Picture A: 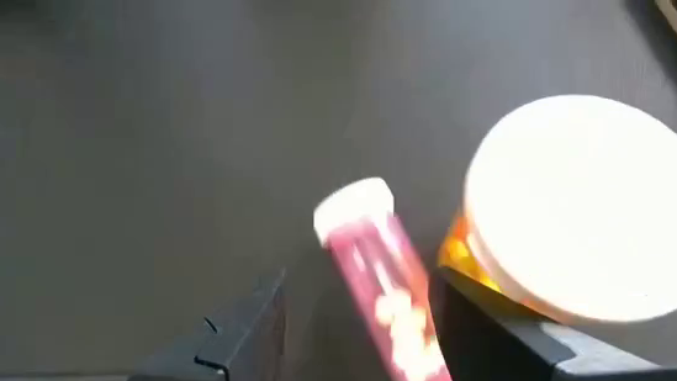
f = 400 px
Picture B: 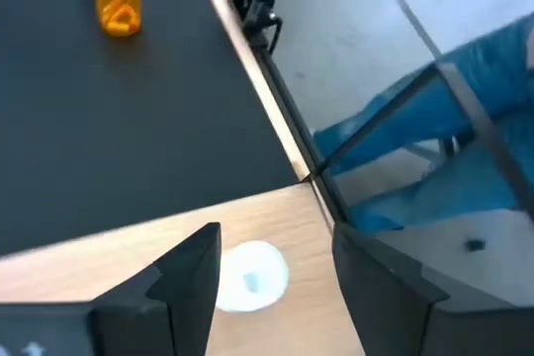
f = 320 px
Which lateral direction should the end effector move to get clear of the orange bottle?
right
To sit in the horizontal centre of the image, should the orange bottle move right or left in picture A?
left
